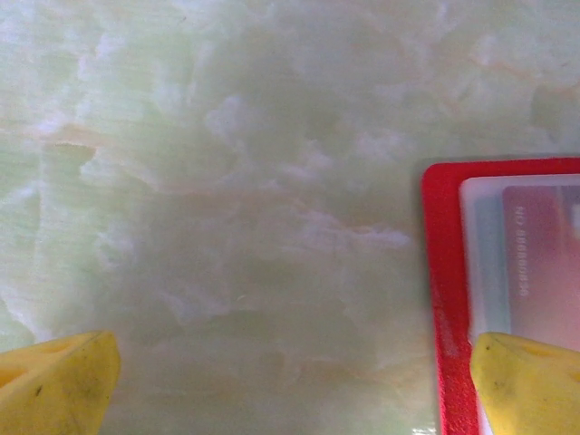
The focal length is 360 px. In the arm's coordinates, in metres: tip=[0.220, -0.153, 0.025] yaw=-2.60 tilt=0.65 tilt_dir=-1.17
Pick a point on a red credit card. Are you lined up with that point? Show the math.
Red credit card: pixel (540, 213)
Going straight down, the gripper lands at: (289, 320)
Error right in the image: about 0.080 m
Error up in the image: about 0.035 m
Image right, in the arm's axes = (cos(yaw), sin(yaw)) = (cos(-2.60), sin(-2.60)) = (-0.857, -0.516)
Image up, in the arm's axes = (-sin(yaw), cos(yaw)) = (0.516, -0.857)
Move = error right * image right + error up * image up = 0.080 * (-0.857, -0.516) + 0.035 * (0.516, -0.857) = (-0.050, -0.071) m
Goal = tip + move = (0.220, -0.153) + (-0.050, -0.071) = (0.170, -0.224) m
Distance to move = sqrt((-0.050)^2 + (-0.071)^2) = 0.087 m
Lined up (within 0.02 m)? 0.087 >= 0.02, so no
